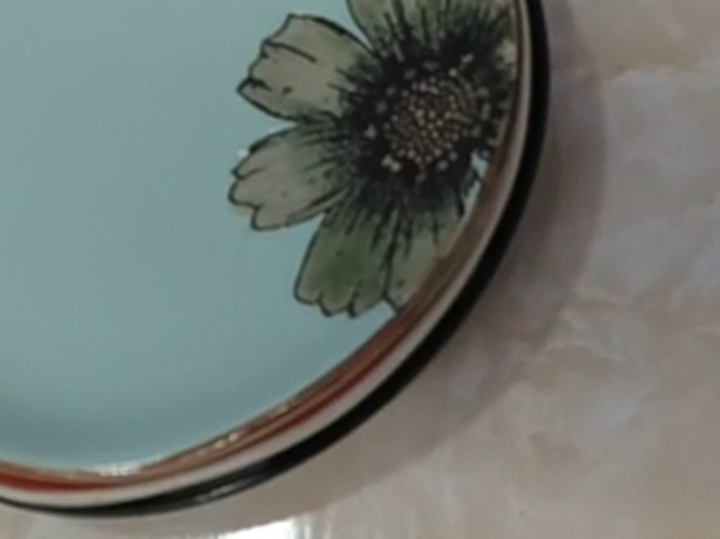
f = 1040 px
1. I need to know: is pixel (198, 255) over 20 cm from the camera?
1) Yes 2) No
1
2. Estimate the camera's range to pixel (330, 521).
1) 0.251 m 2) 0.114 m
1
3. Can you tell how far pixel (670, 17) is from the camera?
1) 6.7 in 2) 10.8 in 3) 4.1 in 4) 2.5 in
2
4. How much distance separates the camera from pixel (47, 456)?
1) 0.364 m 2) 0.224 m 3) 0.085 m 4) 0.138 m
2
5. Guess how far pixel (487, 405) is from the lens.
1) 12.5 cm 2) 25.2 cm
2
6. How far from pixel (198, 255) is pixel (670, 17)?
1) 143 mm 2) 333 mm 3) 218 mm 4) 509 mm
1
